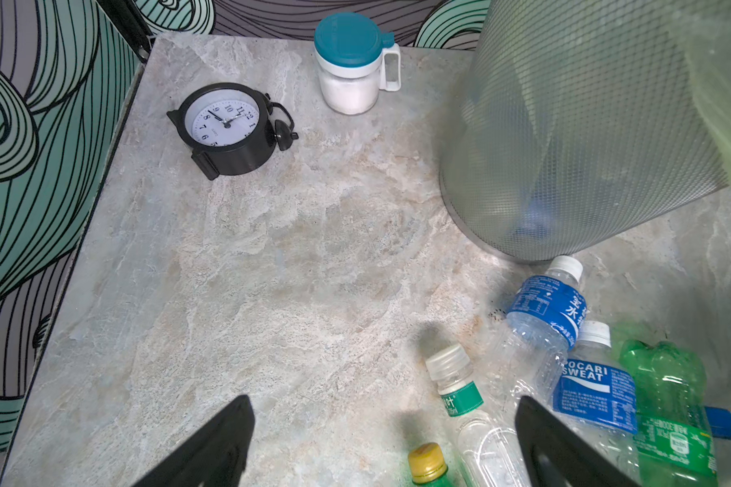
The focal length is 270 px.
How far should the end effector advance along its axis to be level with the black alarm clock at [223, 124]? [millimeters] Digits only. 312
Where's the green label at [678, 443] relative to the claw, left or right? right
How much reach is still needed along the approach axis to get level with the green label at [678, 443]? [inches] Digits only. 2.9
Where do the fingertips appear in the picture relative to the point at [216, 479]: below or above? above
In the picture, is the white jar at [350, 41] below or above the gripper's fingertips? above
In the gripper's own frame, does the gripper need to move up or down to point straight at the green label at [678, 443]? down
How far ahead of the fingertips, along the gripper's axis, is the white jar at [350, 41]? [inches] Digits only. 13.4
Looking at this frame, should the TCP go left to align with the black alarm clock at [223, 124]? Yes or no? yes
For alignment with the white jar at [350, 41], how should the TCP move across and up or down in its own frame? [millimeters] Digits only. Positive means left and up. (36, 150)
